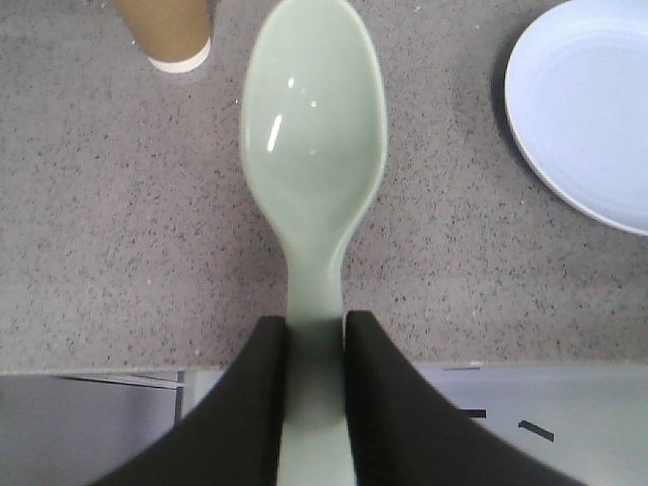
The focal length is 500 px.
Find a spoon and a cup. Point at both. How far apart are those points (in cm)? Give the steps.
Spoon: at (314, 113), depth ≈ 15.4 cm
Cup: at (172, 29), depth ≈ 38.8 cm
Gap across the image ≈ 15.9 cm
Depth gap = 38.8 - 15.4 = 23.4 cm
Distance = √(gap across the image² + depth gap²) = √(15.9² + 23.4²) = 28.3 cm
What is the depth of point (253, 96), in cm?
15.5
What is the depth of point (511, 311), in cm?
37.4
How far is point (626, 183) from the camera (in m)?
0.401
